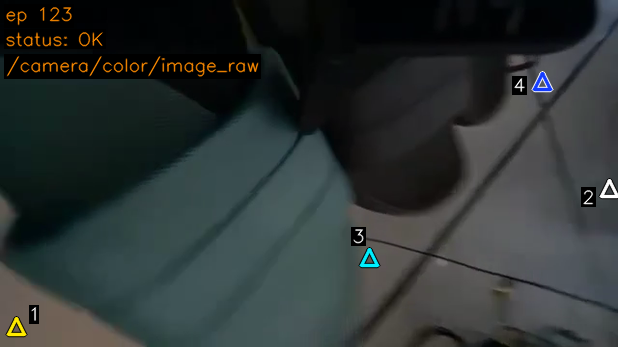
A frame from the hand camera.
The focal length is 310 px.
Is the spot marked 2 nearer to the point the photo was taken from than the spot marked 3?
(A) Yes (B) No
(B) No
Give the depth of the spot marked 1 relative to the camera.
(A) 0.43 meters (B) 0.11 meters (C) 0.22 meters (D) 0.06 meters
(C) 0.22 meters
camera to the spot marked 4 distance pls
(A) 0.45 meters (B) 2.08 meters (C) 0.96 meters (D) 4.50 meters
(B) 2.08 meters
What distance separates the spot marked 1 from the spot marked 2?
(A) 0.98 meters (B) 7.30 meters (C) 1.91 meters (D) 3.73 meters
(D) 3.73 meters
